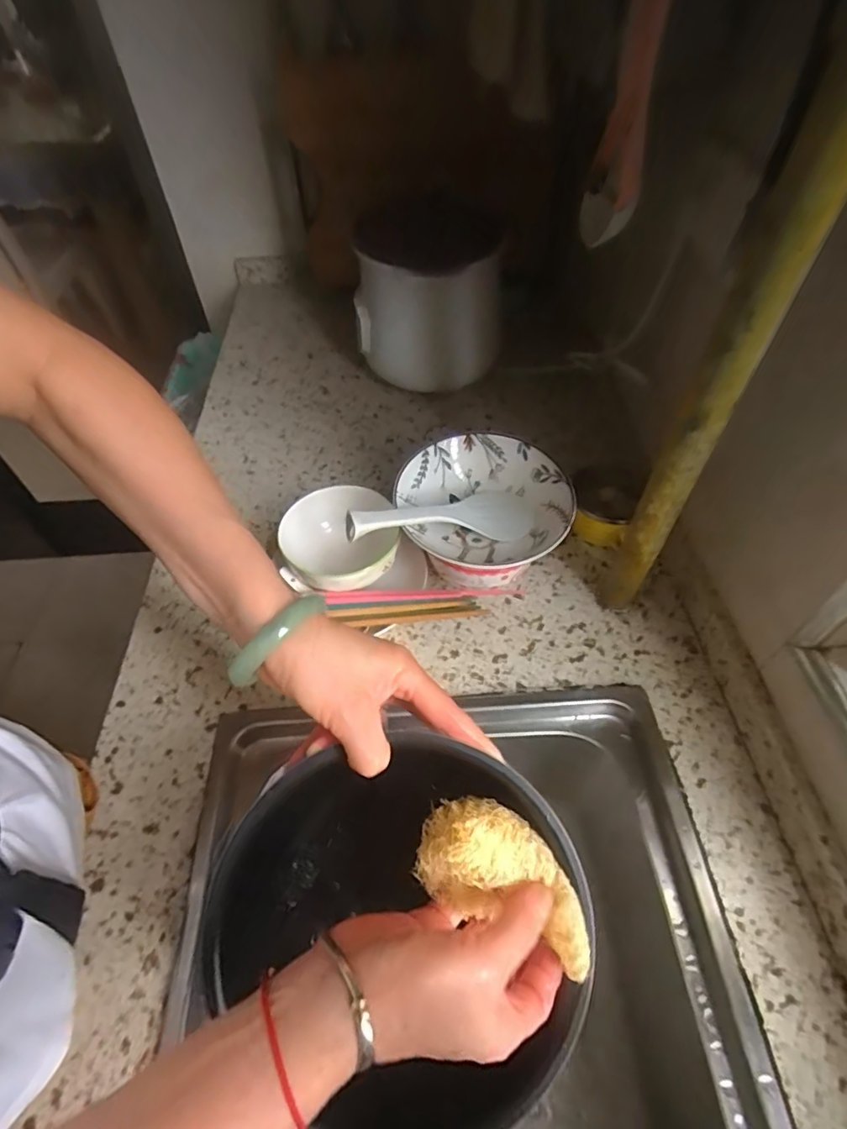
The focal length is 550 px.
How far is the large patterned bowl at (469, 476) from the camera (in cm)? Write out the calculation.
Edge pixels: (393, 501), (575, 501)
Actual size parallel to the image plane ≈ 19.0 cm
Apparent size = 575 - 393 = 182 px
Depth = focal length * actual size / apparent size = 550 * 19.0 / 182 = 57.4 cm
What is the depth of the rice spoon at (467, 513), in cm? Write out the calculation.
Edge pixels: (346, 516), (535, 517)
Actual size parallel to the image plane ≈ 18.7 cm
Apparent size = sqrt((535 - 346)^2 + (517 - 516)^2) = 189 px
Depth = focal length * actual size / apparent size = 550 * 18.7 / 189 = 54.4 cm
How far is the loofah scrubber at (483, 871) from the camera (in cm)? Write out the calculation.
Edge pixels: (416, 851), (590, 946)
Actual size parallel to the image plane ≈ 10.6 cm
Apparent size = sqrt((590 - 416)^2 + (946 - 851)^2) = 198 px
Depth = focal length * actual size / apparent size = 550 * 10.6 / 198 = 29.4 cm
